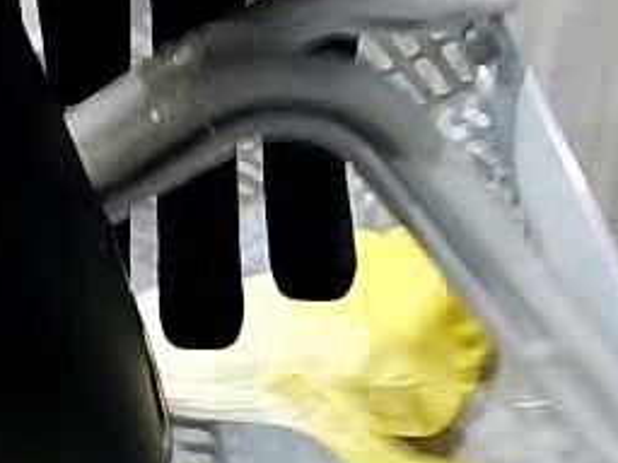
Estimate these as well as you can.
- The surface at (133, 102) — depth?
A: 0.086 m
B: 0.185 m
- A: 0.086 m
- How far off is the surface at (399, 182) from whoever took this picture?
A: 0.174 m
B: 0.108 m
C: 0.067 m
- B: 0.108 m
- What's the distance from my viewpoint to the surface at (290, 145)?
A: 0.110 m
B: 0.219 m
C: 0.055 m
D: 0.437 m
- A: 0.110 m
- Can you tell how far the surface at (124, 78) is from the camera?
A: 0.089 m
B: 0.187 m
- A: 0.089 m
